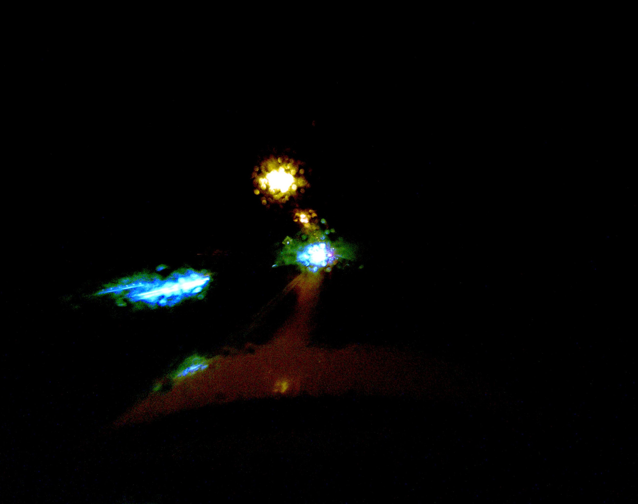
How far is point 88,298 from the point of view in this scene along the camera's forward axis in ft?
22.1

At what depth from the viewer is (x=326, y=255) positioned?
37382 mm

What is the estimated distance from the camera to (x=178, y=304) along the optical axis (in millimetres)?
5528

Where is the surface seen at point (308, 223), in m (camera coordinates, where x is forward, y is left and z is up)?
(27.61, 1.69, 3.13)

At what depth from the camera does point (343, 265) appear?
26087mm

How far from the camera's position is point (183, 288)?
5562mm

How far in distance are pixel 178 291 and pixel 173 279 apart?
0.29m

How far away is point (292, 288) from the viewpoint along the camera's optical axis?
1007 cm

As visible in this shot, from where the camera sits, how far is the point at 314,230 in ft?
126

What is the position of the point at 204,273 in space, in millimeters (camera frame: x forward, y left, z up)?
(5875, 2935, -562)

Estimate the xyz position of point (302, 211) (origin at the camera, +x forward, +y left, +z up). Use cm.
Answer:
(2105, 184, 338)

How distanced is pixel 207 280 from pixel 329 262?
31658mm

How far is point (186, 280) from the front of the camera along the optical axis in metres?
5.65

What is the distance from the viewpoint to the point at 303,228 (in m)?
36.6
